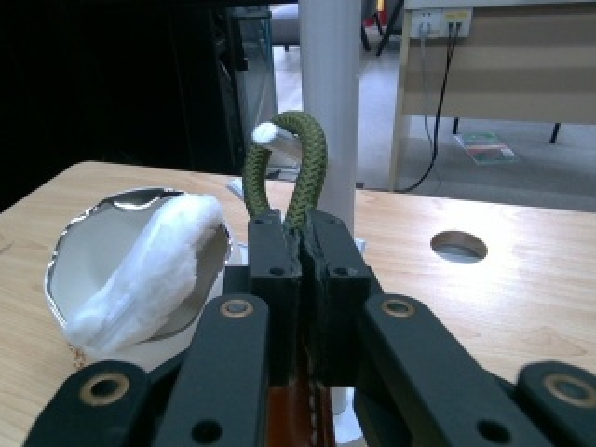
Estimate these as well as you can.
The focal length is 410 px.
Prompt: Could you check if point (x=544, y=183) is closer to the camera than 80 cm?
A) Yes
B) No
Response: B

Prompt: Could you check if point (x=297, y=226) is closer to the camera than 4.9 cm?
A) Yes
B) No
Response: B

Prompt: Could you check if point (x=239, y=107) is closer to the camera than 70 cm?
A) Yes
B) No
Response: B

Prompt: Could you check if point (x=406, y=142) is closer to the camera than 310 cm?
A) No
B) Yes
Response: B

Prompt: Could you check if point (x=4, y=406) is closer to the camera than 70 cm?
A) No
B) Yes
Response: B

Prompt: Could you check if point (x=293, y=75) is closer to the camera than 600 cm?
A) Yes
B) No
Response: A

